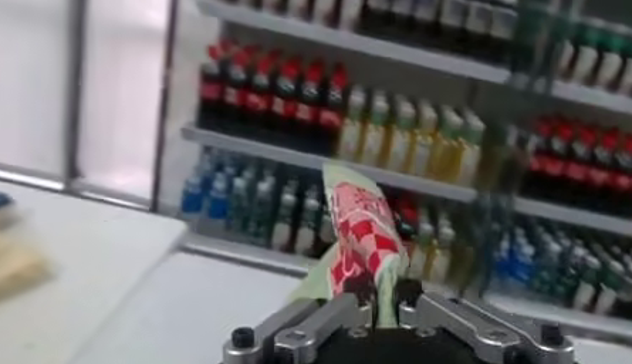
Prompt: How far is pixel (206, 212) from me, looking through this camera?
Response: From where the picture was taken, pixel (206, 212) is about 1.478 meters away.

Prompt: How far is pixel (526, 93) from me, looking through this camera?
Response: From where the picture was taken, pixel (526, 93) is about 1.206 meters away.

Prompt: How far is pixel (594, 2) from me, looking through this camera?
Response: From where the picture was taken, pixel (594, 2) is about 1.458 meters away.

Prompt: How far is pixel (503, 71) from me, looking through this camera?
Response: From where the picture was taken, pixel (503, 71) is about 1.297 meters away.

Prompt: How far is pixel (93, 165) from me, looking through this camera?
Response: From where the picture was taken, pixel (93, 165) is about 2.228 meters away.

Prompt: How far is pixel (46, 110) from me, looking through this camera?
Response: From where the picture was taken, pixel (46, 110) is about 2.136 meters away.

